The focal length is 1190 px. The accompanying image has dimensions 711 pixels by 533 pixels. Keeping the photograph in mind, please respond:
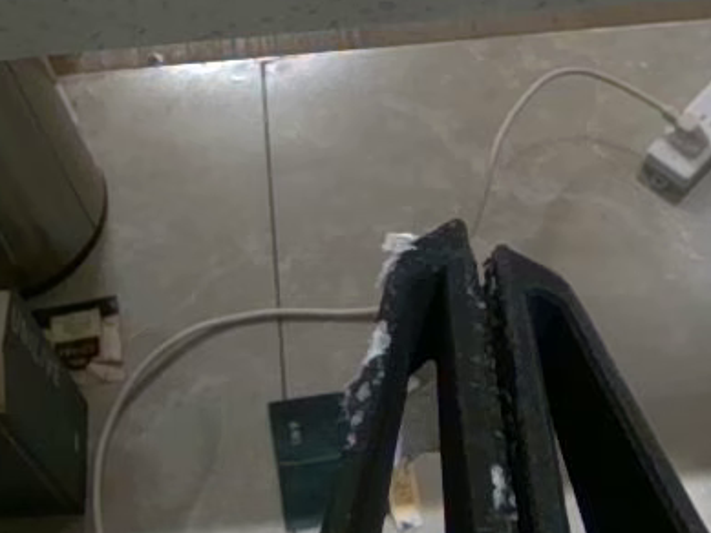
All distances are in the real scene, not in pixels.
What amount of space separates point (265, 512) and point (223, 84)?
0.496m

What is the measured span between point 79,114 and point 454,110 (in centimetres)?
41.3

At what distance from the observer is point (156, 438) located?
1.155m

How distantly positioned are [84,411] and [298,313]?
0.758 feet

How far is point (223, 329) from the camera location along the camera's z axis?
1206 mm

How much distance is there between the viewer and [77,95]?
1350 millimetres

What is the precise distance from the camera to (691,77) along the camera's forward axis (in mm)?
1337

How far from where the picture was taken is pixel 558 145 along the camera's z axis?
4.261ft

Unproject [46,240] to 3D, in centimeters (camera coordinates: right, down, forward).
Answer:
(-30.7, -2.6, 119.5)

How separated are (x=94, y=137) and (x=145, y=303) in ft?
0.711

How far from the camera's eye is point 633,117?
1.312 metres

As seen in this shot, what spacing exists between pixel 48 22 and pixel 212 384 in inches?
33.78

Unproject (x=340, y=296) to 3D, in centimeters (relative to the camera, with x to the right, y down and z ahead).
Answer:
(-1.5, 3.1, 121.9)

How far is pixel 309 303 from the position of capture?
1.216 meters

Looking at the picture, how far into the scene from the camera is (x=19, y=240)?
1168 millimetres

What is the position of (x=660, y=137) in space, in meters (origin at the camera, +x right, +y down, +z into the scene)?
(0.319, -0.135, 1.260)

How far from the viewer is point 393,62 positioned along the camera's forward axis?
1.358 m
